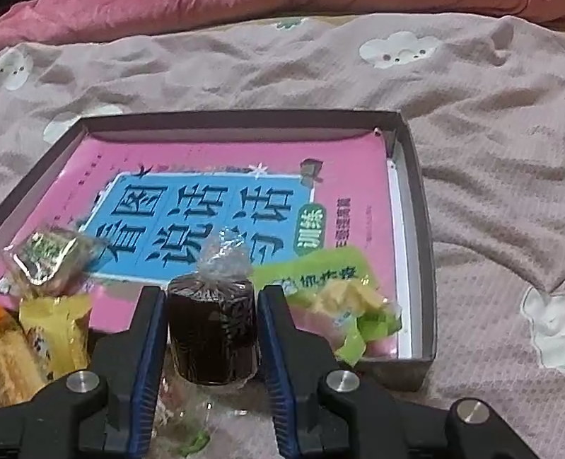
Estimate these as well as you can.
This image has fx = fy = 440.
Estimate the camera's range to the spot at (215, 71).
47.0 centimeters
Measure the spot at (215, 71) to the spot at (514, 370), straight line.
42.4 centimeters
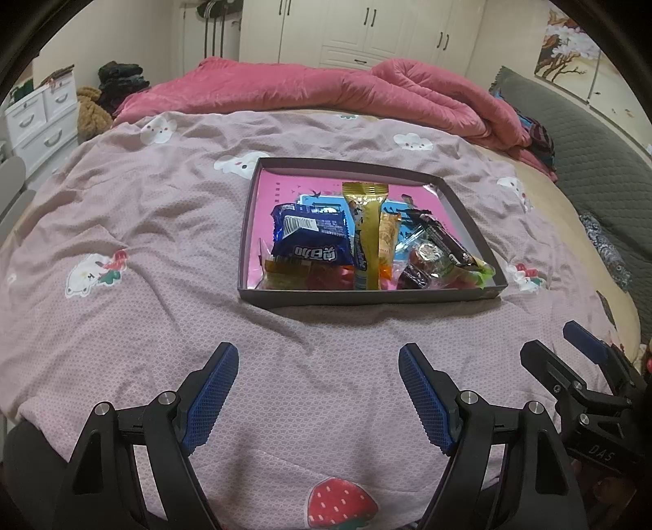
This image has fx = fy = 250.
Estimate the camera's range to the spot at (509, 345).
22.5 centimeters
Measure the spot at (196, 468) to the spot at (509, 345), straight line.
33.2 centimeters
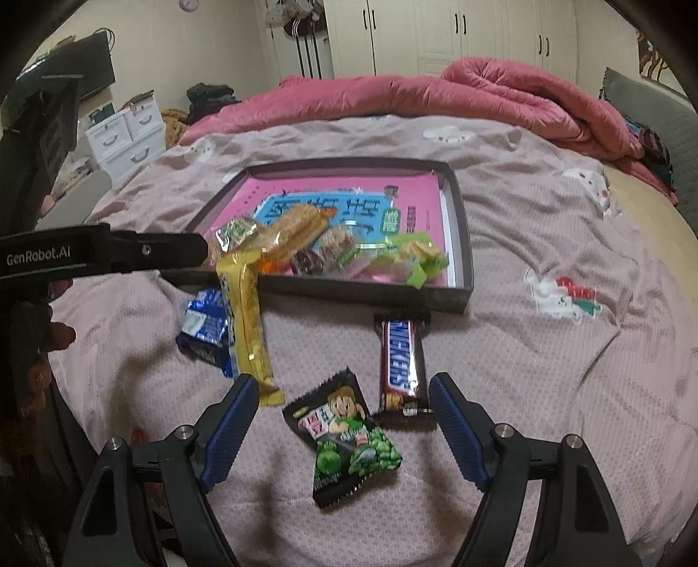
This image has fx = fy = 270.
Estimate the camera's range to the spot at (323, 126).
46.7 centimeters
Measure the spot at (227, 206) to the spot at (365, 528), straight line.
38.7 centimeters
